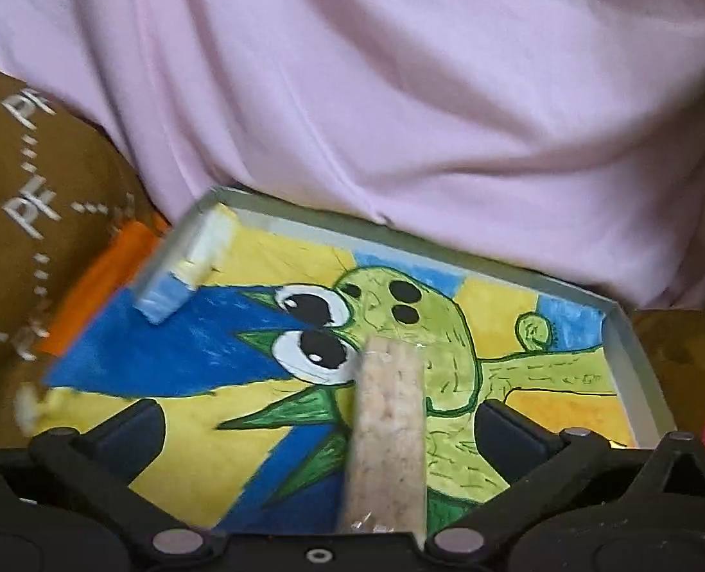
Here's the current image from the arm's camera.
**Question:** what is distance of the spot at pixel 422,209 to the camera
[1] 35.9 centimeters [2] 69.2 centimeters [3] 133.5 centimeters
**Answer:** 1

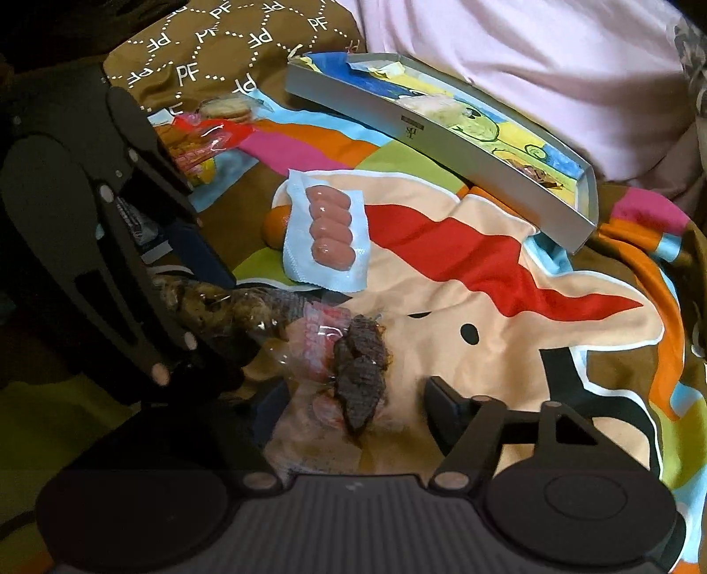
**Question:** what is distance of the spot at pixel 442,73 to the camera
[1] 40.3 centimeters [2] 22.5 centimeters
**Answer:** 1

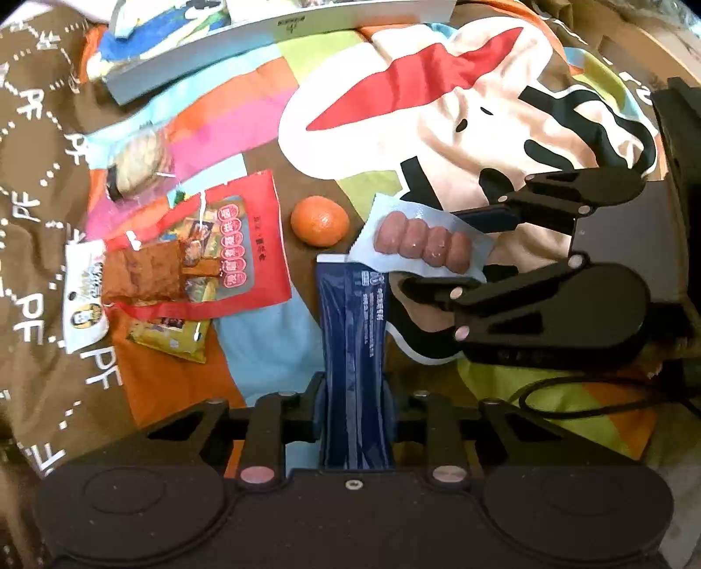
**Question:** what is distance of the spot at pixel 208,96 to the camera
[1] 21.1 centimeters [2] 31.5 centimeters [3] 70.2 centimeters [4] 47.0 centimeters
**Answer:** 1

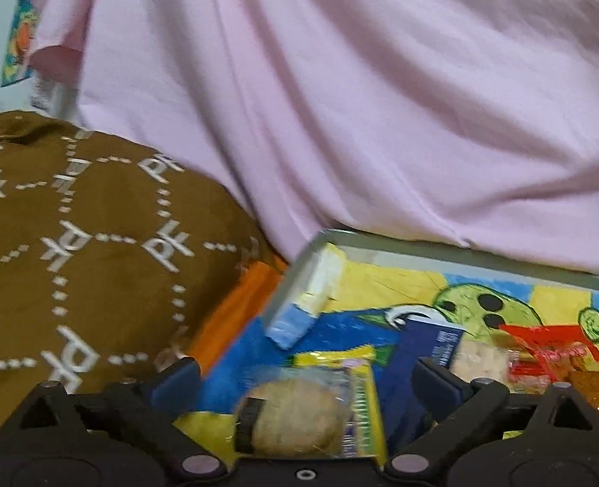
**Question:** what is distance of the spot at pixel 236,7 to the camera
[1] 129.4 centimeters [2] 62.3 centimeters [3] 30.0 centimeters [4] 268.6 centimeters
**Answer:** 3

